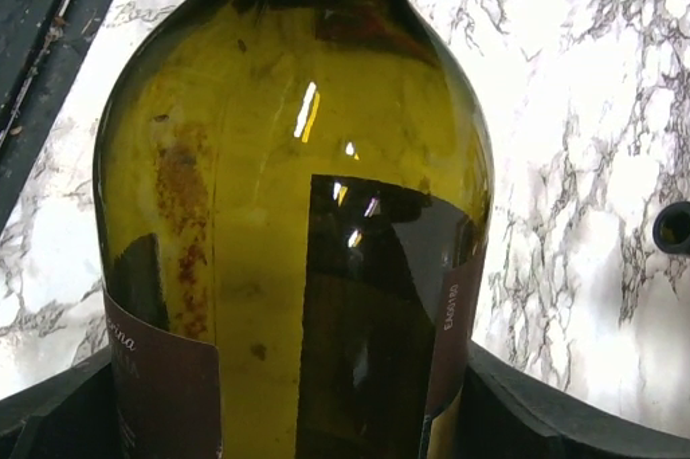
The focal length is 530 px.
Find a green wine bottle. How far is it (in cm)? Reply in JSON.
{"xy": [293, 159], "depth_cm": 7.2}
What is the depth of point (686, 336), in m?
0.379
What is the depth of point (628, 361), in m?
0.362
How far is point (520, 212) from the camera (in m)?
0.347
